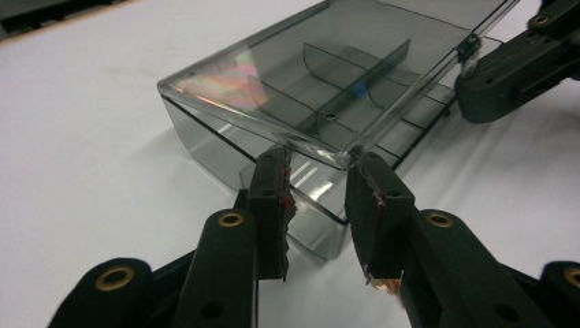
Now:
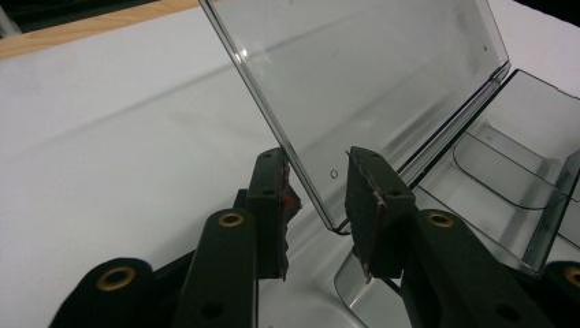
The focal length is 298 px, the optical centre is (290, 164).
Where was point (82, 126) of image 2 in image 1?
[37, 81]
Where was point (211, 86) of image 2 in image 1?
[135, 49]
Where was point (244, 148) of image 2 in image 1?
[150, 82]
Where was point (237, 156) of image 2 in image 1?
[143, 87]
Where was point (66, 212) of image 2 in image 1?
[19, 126]
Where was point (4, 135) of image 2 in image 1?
out of view
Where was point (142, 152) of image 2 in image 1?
[77, 91]
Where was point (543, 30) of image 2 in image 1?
out of view
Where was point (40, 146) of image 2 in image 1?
[7, 95]
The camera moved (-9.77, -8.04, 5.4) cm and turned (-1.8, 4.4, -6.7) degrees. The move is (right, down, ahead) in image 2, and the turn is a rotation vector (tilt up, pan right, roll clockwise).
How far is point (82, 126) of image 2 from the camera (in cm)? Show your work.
In image 1: (37, 81)
Lens distortion: small
Without the rotation = (37, 81) rotated by (1.8, -4.4, 6.7) degrees = (5, 32)
Shift in y = 32 - 126 = -94 px
Pixels from centre = 32 - 164 = -132 px
Depth = (focal length · move down - pixels from centre · move ahead) / shift = (298 · (-8.04) - (-132) · 5.4) / (-94) = (-2395.92 - (-712.8)) / (-94) = -1683.12 / (-94) = 17.9 cm
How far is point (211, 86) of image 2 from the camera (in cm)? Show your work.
In image 1: (135, 49)
Lens distortion: small
Without the rotation = (135, 49) rotated by (1.8, -4.4, 6.7) degrees = (118, 13)
Shift in x = 118 - 211 = -93 px
Pixels from centre = 118 - 290 = -172 px
Depth = (focal length · move right - pixels from centre · move ahead) / shift = (298 · (-9.77) - (-172) · 5.4) / (-93) = (-2911.46 - (-928.8)) / (-93) = -1982.66 / (-93) = 21.3 cm
